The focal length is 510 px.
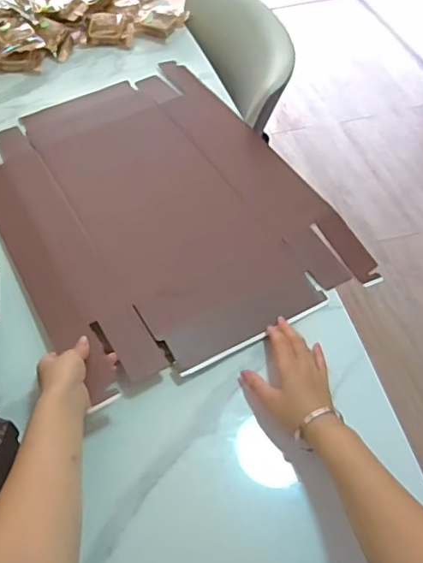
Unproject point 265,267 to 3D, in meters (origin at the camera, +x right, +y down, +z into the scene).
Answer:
(0.070, -0.023, 0.760)

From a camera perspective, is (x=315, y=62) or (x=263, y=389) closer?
(x=263, y=389)

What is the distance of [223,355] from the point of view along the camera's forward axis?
678 millimetres

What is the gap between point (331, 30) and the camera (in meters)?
2.164

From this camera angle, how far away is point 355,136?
1987 mm

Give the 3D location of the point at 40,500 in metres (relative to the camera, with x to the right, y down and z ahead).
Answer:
(-0.144, 0.179, 0.411)

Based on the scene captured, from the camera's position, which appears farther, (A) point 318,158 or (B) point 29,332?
(A) point 318,158

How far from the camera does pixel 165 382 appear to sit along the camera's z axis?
2.175 ft

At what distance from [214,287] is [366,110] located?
1.709 metres

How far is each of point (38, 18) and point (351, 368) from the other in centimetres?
95.6

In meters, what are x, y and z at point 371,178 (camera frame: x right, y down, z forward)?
(0.540, -0.372, 1.878)

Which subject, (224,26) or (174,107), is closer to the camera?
(174,107)

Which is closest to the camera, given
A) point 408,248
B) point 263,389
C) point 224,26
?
point 263,389

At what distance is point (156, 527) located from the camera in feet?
1.869

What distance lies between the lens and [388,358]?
158.4 cm

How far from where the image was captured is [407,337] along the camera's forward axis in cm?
160.0

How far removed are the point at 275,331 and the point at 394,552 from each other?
0.270 m

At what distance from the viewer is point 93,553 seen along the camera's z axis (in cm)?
55.1

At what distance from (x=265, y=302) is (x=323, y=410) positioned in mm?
178

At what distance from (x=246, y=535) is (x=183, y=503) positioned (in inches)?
2.86

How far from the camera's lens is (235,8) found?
105.8 centimetres

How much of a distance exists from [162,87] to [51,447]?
2.476ft

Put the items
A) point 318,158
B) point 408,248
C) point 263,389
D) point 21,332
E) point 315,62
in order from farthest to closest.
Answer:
1. point 315,62
2. point 318,158
3. point 408,248
4. point 21,332
5. point 263,389
